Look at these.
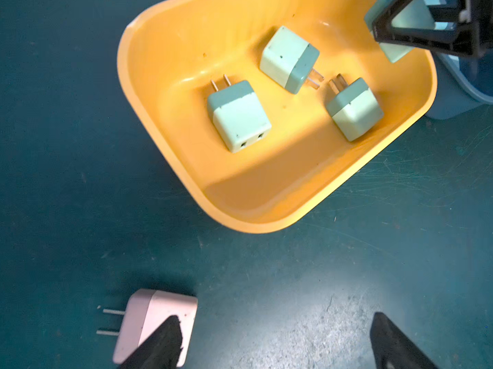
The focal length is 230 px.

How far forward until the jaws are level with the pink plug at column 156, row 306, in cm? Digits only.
4.2

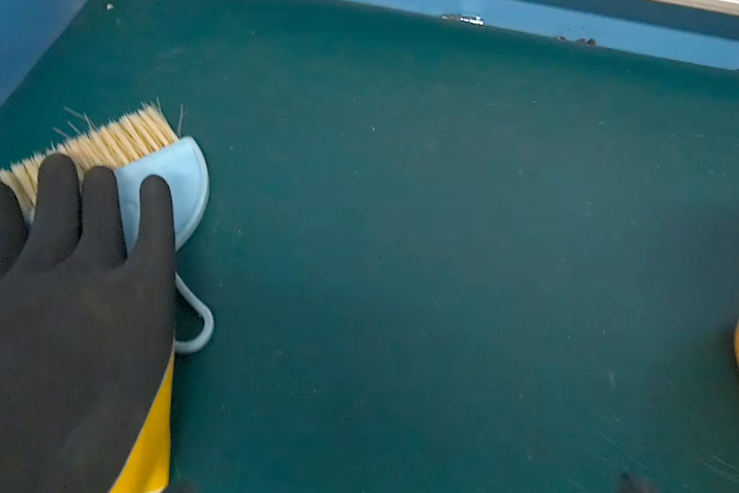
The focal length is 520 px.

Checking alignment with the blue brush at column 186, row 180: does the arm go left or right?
left

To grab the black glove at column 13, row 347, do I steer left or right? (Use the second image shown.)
left

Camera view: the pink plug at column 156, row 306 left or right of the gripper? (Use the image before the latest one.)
left

